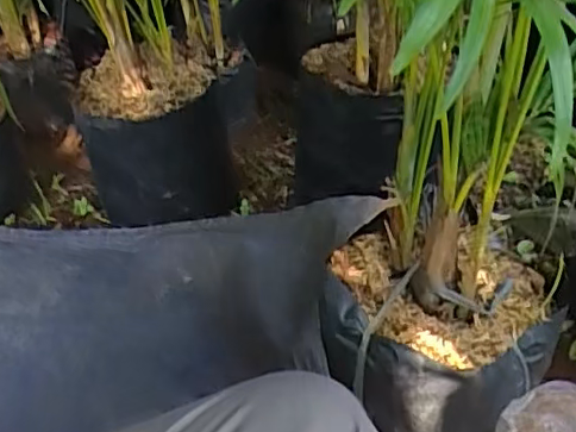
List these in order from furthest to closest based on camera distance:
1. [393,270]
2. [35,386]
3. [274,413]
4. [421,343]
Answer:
1. [35,386]
2. [393,270]
3. [421,343]
4. [274,413]

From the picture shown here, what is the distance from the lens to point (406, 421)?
0.542 meters

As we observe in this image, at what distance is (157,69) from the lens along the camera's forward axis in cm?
89.6

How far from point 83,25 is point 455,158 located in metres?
1.307

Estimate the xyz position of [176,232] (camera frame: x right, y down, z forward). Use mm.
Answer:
(-139, 21, 851)

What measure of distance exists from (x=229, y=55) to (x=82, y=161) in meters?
0.335

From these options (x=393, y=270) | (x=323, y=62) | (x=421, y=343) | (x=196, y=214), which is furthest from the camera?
(x=196, y=214)

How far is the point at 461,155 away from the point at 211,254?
390 millimetres

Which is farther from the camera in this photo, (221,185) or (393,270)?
(221,185)

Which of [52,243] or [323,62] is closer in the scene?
[323,62]

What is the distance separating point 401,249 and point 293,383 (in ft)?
0.562

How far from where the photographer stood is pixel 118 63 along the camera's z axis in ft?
2.849

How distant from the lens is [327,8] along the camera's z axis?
4.481ft

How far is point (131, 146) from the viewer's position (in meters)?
0.831

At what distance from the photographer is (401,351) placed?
51.7 cm

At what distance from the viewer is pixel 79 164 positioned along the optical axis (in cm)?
125.6

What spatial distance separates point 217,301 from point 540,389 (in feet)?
1.064

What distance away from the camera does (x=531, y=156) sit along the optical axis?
3.375ft

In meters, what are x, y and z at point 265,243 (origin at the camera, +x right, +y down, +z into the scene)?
(-0.024, 0.029, 0.730)

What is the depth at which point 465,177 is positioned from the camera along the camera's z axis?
0.485m

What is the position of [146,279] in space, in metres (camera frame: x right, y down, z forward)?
(-0.170, 0.076, 0.817)

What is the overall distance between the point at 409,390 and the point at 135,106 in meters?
0.500

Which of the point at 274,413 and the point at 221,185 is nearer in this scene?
the point at 274,413
